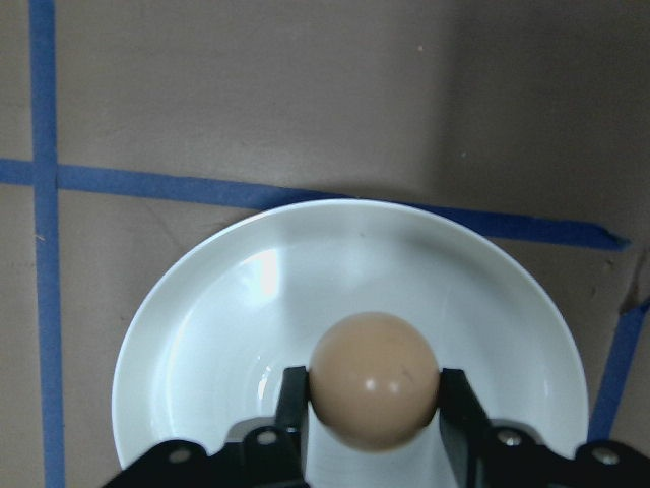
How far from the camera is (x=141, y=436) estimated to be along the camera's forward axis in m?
0.20

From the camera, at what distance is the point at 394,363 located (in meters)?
0.13

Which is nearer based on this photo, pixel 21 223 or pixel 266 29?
pixel 266 29

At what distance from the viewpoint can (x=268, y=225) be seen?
0.17 meters

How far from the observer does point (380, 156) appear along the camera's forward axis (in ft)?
0.58

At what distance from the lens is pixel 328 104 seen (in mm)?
175

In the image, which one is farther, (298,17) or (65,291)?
(65,291)

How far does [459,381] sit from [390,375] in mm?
22

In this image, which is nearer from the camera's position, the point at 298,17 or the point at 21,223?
the point at 298,17

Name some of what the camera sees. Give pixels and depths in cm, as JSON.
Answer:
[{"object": "plate", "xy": [203, 334], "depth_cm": 19.3}, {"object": "tan egg", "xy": [375, 378], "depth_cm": 13.0}]

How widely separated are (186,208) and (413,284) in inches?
3.72

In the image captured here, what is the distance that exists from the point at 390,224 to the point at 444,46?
0.07m

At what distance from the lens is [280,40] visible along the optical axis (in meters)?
0.17

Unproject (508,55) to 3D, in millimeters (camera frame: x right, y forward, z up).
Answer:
(64, 168, 68)

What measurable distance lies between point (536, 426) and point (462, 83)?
0.14 m

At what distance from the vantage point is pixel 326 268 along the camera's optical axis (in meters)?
0.18

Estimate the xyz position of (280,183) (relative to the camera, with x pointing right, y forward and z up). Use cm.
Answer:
(-1.9, 18.2, 2.4)

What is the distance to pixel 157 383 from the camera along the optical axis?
0.20 meters
